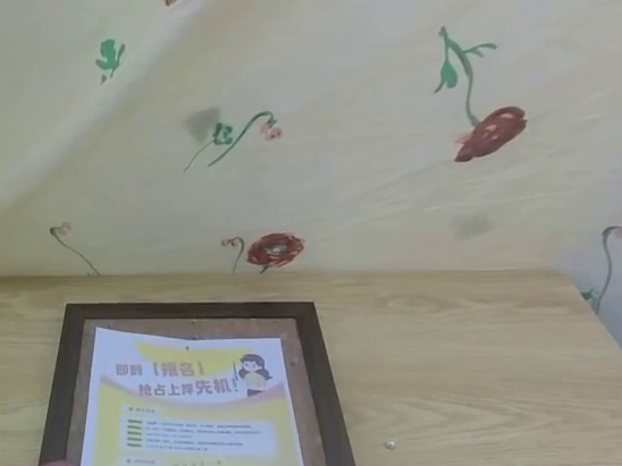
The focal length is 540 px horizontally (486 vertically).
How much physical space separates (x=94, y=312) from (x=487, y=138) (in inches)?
17.89

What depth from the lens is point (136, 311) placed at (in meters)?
0.62

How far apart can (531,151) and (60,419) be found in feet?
1.82

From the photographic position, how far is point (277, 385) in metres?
0.57

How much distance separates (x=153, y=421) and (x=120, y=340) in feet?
0.37

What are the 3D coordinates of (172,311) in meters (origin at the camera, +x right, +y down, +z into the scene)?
(-0.159, 0.103, 0.629)

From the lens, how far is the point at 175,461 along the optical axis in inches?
18.67

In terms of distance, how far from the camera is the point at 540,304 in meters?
0.74

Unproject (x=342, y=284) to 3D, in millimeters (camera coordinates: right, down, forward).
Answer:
(39, 74, 733)

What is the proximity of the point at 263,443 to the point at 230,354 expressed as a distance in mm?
118

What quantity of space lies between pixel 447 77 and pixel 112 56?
300 millimetres

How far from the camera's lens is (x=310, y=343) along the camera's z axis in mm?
621

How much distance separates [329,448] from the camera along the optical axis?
52.8 cm

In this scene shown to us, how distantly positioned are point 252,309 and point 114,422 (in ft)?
0.76

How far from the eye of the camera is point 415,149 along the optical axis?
62.1cm

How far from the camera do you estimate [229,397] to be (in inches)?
21.56

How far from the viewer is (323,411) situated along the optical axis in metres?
0.56

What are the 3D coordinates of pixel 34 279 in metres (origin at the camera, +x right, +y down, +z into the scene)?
(-0.362, 0.063, 0.658)
